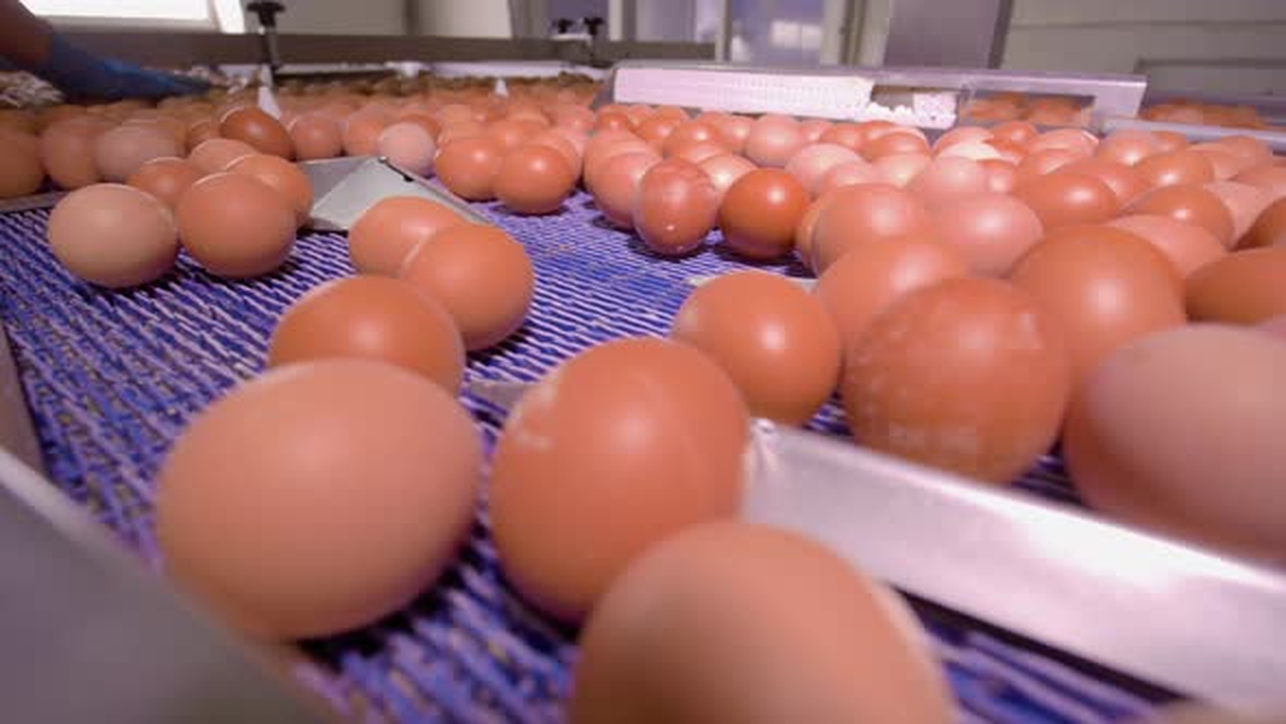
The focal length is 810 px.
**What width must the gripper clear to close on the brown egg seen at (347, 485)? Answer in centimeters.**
4.9 cm wide.

